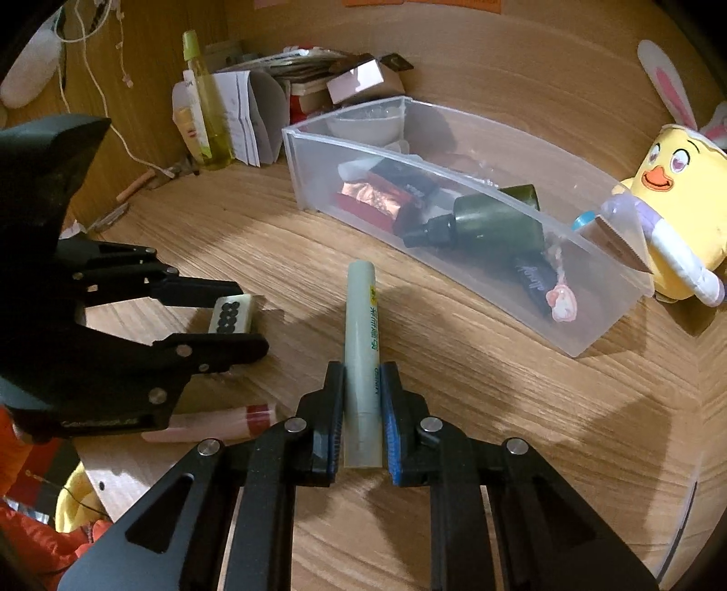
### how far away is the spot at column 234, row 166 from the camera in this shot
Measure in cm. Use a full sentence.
The spot at column 234, row 166 has a depth from the camera of 32.8 cm.

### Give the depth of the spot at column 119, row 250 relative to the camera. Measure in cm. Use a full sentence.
The range from the camera to the spot at column 119, row 250 is 12.6 cm.

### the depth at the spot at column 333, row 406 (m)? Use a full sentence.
Relative to the camera, the spot at column 333, row 406 sits at a depth of 0.087 m.

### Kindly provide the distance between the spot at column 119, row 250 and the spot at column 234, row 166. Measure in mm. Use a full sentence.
distance from the spot at column 119, row 250 to the spot at column 234, row 166 is roughly 254 mm

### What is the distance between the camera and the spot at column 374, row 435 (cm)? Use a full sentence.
Relative to the camera, the spot at column 374, row 435 sits at a depth of 9.8 cm.

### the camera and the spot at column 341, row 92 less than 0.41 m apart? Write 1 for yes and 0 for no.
1

